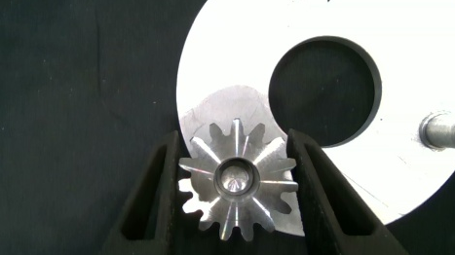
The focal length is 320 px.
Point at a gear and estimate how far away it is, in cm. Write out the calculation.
Location: (239, 181)
Endpoints: (182, 180), (290, 180)
Apparent span = 290 - 182 = 108 px
Actual span ≈ 3.7 cm
Depth = focal length · actual span / apparent span = 320 · 3.7 / 108 = 11.0 cm
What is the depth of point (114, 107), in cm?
15.8
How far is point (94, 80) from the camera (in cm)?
15.7
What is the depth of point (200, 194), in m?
0.108
